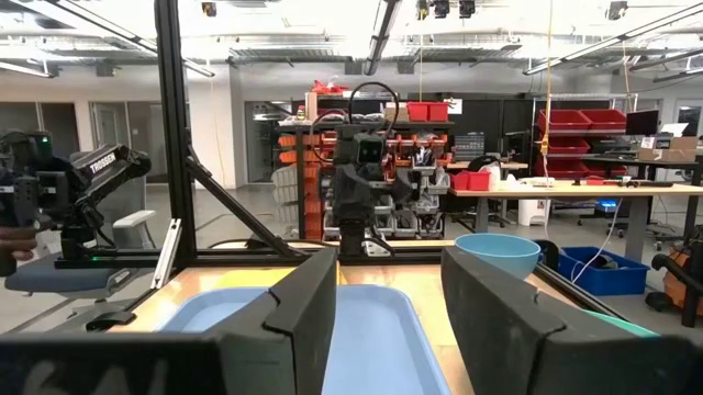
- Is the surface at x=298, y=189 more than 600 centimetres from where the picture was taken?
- No.
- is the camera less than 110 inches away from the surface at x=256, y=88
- No.
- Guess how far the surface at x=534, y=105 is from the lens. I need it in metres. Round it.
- 4.49 metres.
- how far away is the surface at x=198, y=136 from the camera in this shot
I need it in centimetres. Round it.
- 561 centimetres.
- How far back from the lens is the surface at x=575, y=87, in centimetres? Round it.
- 520 centimetres.
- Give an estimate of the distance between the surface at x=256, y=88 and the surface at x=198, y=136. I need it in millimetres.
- 1205 millimetres.
